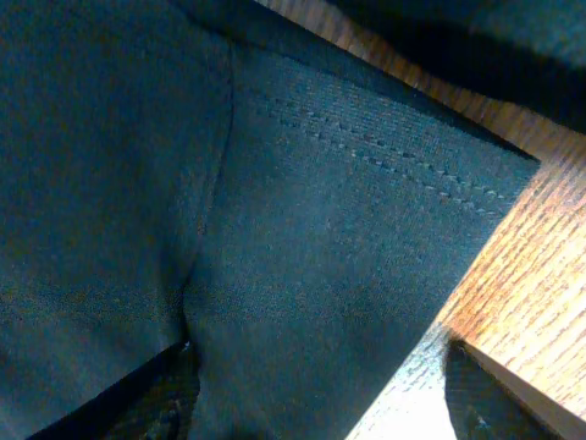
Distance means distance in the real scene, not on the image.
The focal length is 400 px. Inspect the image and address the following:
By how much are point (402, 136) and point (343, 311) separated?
43mm

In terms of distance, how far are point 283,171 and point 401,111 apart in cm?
2.7

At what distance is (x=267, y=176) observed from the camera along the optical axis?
85 millimetres

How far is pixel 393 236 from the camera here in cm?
8.2

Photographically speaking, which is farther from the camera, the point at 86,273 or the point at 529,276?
the point at 86,273

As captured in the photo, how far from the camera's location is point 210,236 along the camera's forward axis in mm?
95

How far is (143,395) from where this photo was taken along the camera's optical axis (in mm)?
70

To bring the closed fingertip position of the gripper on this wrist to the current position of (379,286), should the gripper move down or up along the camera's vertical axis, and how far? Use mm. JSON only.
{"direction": "up", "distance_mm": 20}

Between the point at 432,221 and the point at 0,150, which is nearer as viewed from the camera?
the point at 432,221

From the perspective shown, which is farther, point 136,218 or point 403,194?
point 136,218

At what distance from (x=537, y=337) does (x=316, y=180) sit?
62 millimetres

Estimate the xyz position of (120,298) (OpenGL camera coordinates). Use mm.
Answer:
(-47, -21, -111)

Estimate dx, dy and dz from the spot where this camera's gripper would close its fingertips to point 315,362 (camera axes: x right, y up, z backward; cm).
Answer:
(-0.1, -0.2, -0.8)

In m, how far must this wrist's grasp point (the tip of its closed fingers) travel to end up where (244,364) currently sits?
0.024

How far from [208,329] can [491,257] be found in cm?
7.2

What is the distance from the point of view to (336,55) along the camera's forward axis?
7.2 centimetres

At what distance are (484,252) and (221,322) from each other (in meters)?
0.066

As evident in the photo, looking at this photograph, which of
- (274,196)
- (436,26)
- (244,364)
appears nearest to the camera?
(436,26)

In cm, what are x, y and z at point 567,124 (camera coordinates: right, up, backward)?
(4.9, 1.7, -6.7)

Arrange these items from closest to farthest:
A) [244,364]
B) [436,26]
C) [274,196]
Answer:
1. [436,26]
2. [274,196]
3. [244,364]

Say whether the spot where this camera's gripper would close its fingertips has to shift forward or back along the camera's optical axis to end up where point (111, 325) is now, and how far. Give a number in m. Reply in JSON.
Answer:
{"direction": "forward", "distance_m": 0.022}

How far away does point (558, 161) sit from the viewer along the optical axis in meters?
0.071

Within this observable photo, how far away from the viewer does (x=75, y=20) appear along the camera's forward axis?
8.2cm

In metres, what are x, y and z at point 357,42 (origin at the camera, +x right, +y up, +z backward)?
(0.012, 0.032, -0.071)

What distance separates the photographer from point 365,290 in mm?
89

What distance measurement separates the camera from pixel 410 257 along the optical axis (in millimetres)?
83
